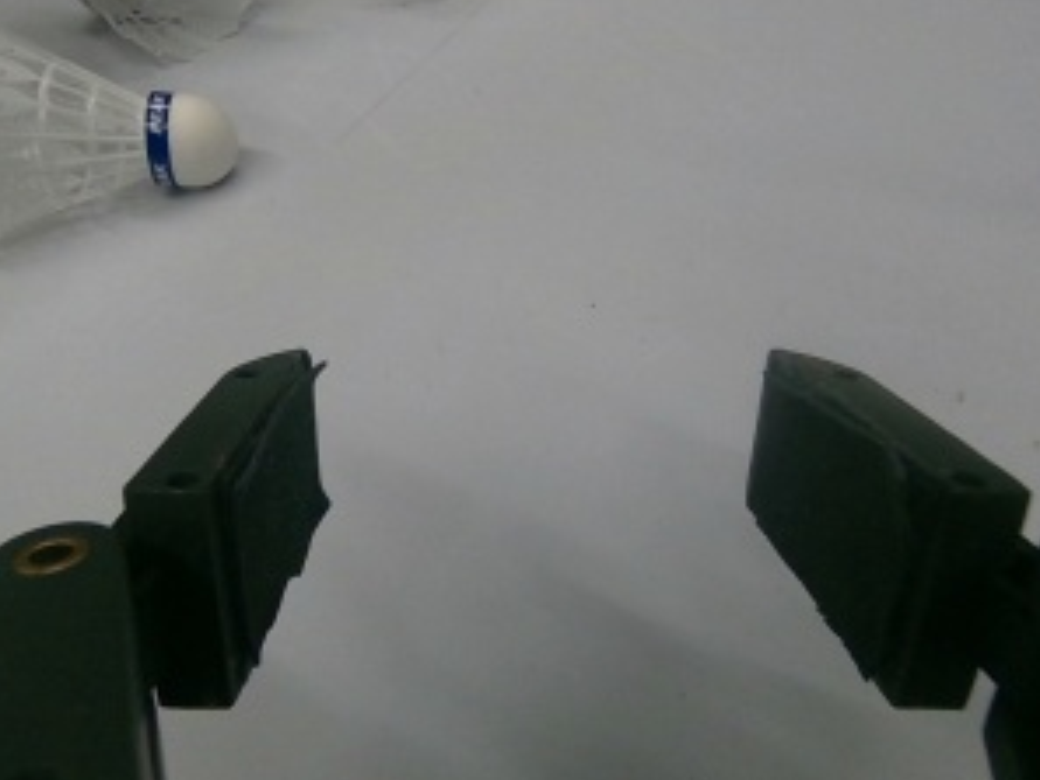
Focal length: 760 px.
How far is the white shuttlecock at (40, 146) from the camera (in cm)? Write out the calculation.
True span ≈ 4.8 cm
Endpoints: (8, 231), (72, 64)
Span in the image = sqrt((72 - 8)^2 + (231 - 64)^2) = 179 px
Distance from the camera = focal length * true span / span in the image = 760 * 4.8 / 179 = 20.4 cm
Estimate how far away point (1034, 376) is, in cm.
14.6
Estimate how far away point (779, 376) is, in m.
0.096
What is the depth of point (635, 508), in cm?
13.7
